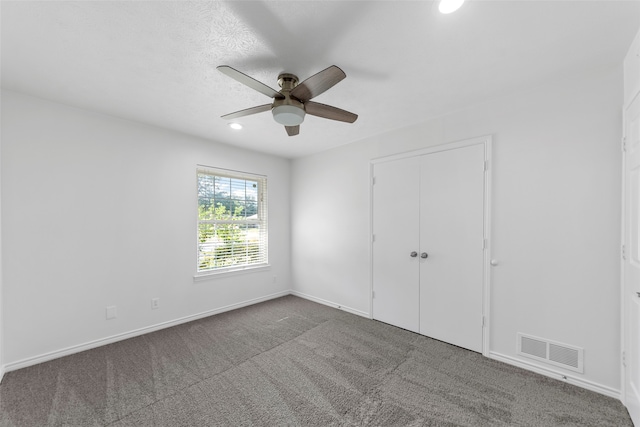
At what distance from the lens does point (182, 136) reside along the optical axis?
3.38 metres

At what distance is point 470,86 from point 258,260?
12.0 ft

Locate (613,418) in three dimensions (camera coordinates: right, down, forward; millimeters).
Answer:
(1975, 1380, 1709)

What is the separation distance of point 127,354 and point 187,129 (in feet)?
8.49

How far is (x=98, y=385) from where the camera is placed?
2072mm

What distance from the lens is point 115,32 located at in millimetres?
1576

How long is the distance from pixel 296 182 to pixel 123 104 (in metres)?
2.62

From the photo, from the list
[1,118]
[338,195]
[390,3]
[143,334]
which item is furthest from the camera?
[338,195]

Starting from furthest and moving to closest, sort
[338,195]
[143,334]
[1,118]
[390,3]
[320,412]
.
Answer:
[338,195], [143,334], [1,118], [320,412], [390,3]

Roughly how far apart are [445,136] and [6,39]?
11.8ft

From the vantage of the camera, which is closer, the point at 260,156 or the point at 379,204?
the point at 379,204

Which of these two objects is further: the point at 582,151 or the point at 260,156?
the point at 260,156

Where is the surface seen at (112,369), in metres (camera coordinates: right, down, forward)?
(-1.87, 1.41, 2.29)

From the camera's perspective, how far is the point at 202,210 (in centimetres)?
363

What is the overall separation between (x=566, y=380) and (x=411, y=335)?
1296 millimetres

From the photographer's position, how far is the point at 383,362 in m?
2.41

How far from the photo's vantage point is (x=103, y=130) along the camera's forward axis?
9.09 feet

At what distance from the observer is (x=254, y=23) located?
1508mm

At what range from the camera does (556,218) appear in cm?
214

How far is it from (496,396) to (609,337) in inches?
38.0

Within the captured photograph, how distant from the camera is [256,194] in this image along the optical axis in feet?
14.0

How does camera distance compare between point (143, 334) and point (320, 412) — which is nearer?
point (320, 412)

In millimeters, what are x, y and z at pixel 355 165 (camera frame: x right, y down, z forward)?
(517, -699, 3697)
